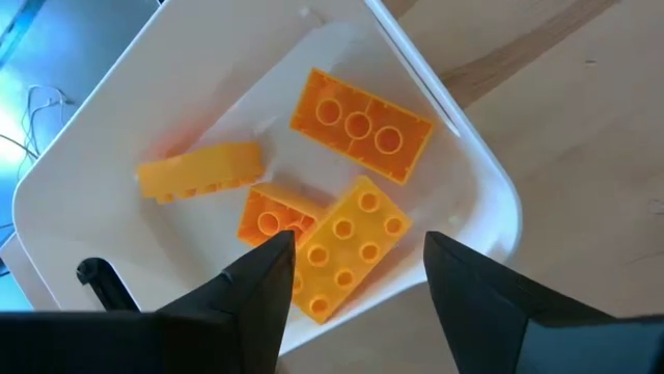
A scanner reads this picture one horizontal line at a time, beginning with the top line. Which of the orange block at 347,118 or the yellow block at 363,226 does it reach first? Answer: the orange block
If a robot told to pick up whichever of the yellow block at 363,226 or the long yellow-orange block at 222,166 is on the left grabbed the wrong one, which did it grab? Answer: the yellow block
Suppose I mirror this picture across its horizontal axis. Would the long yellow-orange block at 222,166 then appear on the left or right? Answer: left
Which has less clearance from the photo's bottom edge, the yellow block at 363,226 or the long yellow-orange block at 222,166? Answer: the yellow block
